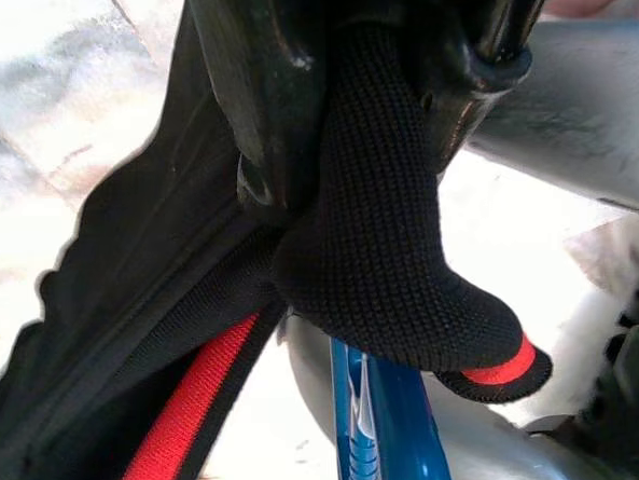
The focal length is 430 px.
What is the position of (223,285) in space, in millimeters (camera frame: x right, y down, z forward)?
(-22, 11, 100)

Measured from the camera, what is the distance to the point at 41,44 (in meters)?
0.673

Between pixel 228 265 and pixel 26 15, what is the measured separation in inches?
31.08

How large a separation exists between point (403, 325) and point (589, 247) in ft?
3.584

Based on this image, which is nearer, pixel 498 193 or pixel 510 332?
pixel 510 332

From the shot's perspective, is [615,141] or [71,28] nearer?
[615,141]

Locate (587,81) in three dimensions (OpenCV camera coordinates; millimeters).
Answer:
(127, -75, 204)

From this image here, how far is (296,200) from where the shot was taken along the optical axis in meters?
0.069

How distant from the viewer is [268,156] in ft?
0.206

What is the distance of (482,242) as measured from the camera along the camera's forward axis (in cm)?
92.5

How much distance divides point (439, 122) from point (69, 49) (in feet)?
2.617

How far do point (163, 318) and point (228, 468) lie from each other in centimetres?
96.6

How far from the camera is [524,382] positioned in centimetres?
8.0

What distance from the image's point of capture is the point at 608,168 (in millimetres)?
215

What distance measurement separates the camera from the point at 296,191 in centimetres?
6.7

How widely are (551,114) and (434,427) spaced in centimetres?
19.4

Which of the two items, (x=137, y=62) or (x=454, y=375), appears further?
(x=137, y=62)

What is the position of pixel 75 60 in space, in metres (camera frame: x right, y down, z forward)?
(-0.389, -0.286, 0.687)

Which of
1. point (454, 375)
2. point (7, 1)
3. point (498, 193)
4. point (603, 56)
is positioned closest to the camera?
point (454, 375)

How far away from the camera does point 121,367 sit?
0.361 feet

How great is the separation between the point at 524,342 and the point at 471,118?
40 mm

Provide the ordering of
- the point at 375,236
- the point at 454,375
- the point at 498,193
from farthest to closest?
the point at 498,193, the point at 454,375, the point at 375,236

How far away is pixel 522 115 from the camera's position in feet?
0.733
